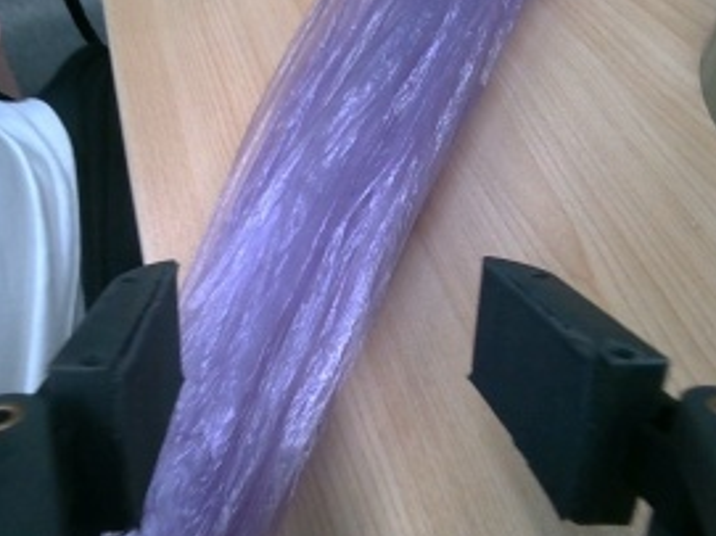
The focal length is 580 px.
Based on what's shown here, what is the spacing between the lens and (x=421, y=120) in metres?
0.186

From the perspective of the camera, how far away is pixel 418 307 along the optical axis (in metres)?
0.167

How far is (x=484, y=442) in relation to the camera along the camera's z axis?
5.79 inches

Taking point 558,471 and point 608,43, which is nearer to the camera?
point 558,471

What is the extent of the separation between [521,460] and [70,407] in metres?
0.112

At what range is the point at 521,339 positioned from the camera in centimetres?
9.1

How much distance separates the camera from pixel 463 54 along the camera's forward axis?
0.657ft

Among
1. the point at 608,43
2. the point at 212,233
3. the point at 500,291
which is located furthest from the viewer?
the point at 608,43

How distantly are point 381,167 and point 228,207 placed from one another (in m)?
0.048

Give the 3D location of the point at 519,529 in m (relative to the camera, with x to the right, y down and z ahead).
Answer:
(0.036, 0.059, 0.137)

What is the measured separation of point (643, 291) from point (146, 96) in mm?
185

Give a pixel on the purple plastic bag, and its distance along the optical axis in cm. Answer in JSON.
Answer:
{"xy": [342, 228], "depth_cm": 16.7}

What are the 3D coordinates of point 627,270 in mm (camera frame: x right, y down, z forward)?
(75, 1, 174)

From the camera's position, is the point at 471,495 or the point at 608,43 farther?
the point at 608,43

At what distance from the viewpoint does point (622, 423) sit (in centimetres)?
7.6

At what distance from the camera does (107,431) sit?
0.215ft

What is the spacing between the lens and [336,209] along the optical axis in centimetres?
16.9

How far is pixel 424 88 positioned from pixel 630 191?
71 mm
